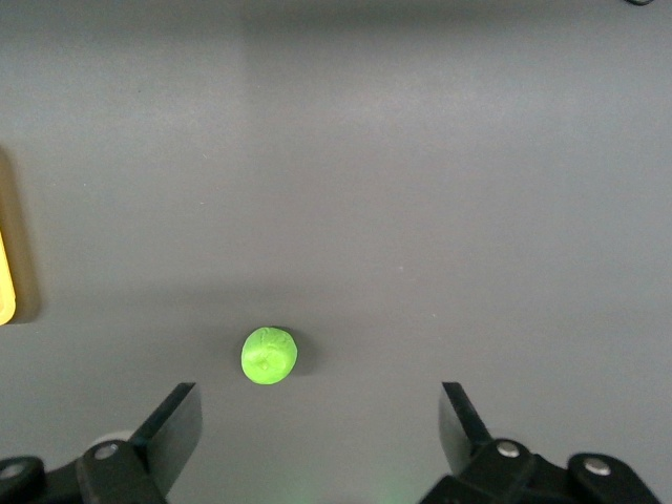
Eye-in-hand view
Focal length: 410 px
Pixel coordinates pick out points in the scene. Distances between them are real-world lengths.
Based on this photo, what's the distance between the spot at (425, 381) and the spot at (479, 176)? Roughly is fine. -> 0.31 m or so.
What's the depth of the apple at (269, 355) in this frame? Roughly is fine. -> Somewhere near 0.54 m.
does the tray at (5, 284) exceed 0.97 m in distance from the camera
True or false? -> False
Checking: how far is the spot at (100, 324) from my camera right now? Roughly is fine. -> Looks like 0.60 m.
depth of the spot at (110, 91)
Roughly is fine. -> Somewhere near 0.53 m.
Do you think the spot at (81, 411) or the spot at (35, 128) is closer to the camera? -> Going with the spot at (35, 128).
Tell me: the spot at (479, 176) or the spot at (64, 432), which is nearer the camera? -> It looks like the spot at (479, 176) is nearer.
